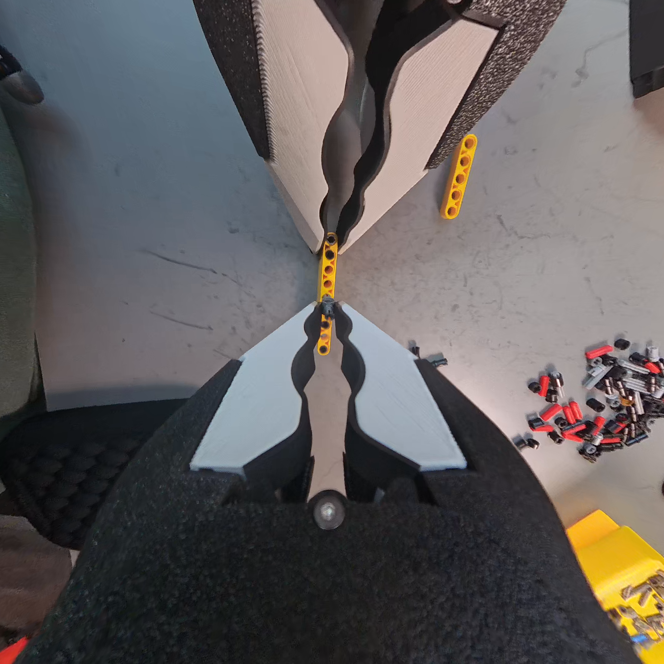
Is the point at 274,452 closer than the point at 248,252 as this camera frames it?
Yes

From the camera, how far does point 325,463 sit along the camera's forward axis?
22.5 cm

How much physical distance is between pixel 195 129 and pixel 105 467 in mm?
218

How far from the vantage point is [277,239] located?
0.16 meters

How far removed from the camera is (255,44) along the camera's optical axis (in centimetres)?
7.2

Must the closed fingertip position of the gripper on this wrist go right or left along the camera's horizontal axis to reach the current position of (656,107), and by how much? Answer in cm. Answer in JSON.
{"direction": "right", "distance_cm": 17.1}

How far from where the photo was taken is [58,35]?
12.5 cm

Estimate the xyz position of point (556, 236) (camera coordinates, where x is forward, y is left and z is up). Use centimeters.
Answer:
(16.9, -13.6, 5.8)

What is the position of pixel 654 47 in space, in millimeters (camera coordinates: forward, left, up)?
(128, -148, 130)

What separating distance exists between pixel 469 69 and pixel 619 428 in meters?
0.28

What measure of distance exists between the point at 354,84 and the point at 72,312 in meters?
0.21

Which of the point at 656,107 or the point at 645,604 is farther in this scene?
the point at 645,604

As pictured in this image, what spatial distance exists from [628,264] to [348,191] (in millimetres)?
184

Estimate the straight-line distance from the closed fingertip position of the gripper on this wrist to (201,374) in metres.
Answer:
0.11

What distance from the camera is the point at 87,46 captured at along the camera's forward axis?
12.7 centimetres

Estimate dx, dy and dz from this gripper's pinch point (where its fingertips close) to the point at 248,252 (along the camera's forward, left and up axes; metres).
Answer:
(0.011, 0.049, 0.032)

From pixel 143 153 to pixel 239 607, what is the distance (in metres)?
0.19

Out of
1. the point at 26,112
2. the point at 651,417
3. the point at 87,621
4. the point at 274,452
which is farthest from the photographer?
the point at 651,417

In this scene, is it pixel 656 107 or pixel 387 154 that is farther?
pixel 656 107

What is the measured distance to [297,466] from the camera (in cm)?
7.5

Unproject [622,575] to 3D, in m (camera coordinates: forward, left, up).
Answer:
(0.213, -0.222, -0.186)

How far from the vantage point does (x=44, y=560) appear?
126.2 centimetres

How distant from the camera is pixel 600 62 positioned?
138 mm

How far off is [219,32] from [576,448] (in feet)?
1.08

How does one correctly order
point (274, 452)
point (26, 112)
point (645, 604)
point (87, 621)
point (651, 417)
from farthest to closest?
point (645, 604), point (651, 417), point (26, 112), point (274, 452), point (87, 621)

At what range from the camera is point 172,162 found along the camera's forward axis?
145 mm

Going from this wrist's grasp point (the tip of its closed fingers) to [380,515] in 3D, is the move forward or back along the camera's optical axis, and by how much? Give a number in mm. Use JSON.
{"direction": "back", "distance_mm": 101}
